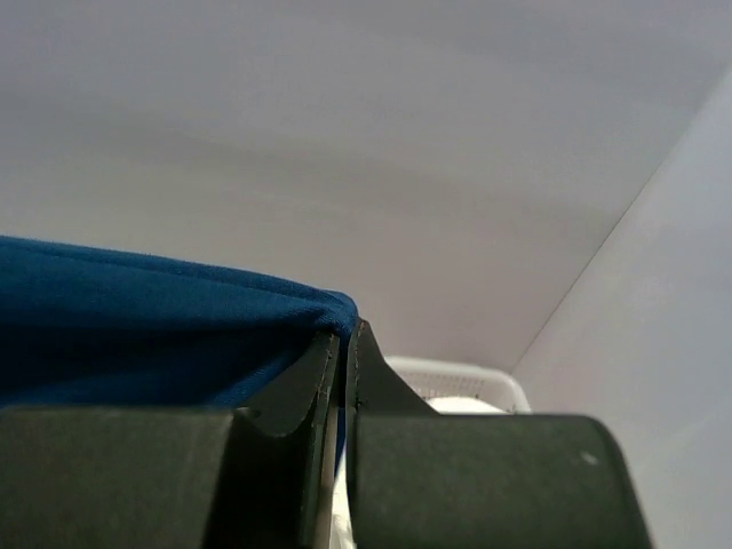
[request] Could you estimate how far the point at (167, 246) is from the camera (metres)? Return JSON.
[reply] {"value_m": 0.564}
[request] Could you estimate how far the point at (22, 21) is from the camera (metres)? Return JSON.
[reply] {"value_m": 0.400}
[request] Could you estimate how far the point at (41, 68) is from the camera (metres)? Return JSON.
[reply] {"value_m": 0.425}
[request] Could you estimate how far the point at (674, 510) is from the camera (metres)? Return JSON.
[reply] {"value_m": 0.410}
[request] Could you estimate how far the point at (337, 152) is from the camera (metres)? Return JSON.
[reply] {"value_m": 0.487}
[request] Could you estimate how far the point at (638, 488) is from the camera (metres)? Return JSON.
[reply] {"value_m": 0.452}
